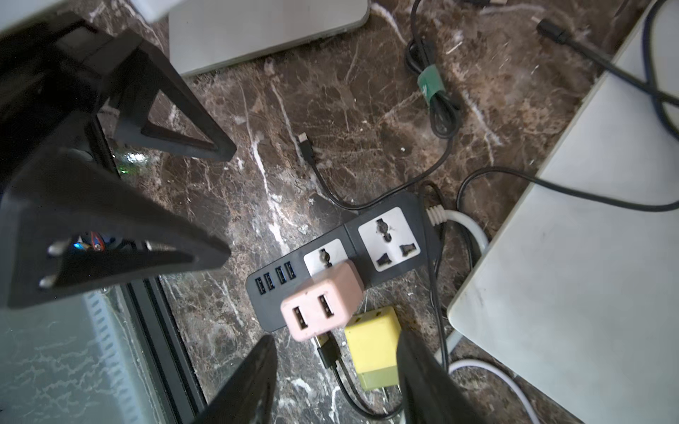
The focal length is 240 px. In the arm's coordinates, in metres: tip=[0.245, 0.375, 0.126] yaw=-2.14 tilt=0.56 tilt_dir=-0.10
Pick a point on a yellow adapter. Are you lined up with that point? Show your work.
Yellow adapter: pixel (374, 345)
Where the gripper would land: (362, 303)
Offset right in the picture ≈ 0.003 m
Offset up in the picture ≈ -0.038 m
Picture right, in the arm's axes = (cos(yaw), sin(yaw)) = (cos(-2.14), sin(-2.14)) = (-0.539, -0.842)
Picture up, in the arm's axes = (-sin(yaw), cos(yaw)) = (0.842, -0.539)
Move = offset right * picture right + offset up * picture up = 0.003 * (-0.539, -0.842) + (-0.038) * (0.842, -0.539) = (-0.034, 0.018) m
Target = tip + move = (0.245, 0.375) + (-0.034, 0.018) = (0.211, 0.393) m
Distance to move = sqrt((-0.034)^2 + 0.018^2) = 0.038 m
Lined up (within 0.02 m)? 0.038 >= 0.02, so no
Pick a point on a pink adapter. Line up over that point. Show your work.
Pink adapter: pixel (323, 301)
Where the gripper would land: (362, 303)
Offset right in the picture ≈ -0.020 m
Offset up in the picture ≈ 0.004 m
Picture right, in the arm's axes = (cos(yaw), sin(yaw)) = (cos(-2.14), sin(-2.14)) = (-0.539, -0.842)
Picture up, in the arm's axes = (-sin(yaw), cos(yaw)) = (0.842, -0.539)
Move = offset right * picture right + offset up * picture up = -0.020 * (-0.539, -0.842) + 0.004 * (0.842, -0.539) = (0.014, 0.015) m
Target = tip + move = (0.245, 0.375) + (0.014, 0.015) = (0.259, 0.390) m
Distance to move = sqrt(0.014^2 + 0.015^2) = 0.021 m
Lined up to begin with (within 0.02 m)? 0.021 >= 0.02, so no
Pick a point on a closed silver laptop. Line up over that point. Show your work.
Closed silver laptop: pixel (268, 33)
Where the gripper would land: (362, 303)
Offset right in the picture ≈ -0.094 m
Offset up in the picture ≈ 0.207 m
Picture right, in the arm's axes = (cos(yaw), sin(yaw)) = (cos(-2.14), sin(-2.14)) = (-0.539, -0.842)
Picture up, in the arm's axes = (-sin(yaw), cos(yaw)) = (0.842, -0.539)
Move = offset right * picture right + offset up * picture up = -0.094 * (-0.539, -0.842) + 0.207 * (0.842, -0.539) = (0.225, -0.032) m
Target = tip + move = (0.245, 0.375) + (0.225, -0.032) = (0.470, 0.343) m
Distance to move = sqrt(0.225^2 + (-0.032)^2) = 0.227 m
Lined up to begin with (within 0.02 m)? 0.227 >= 0.02, so no
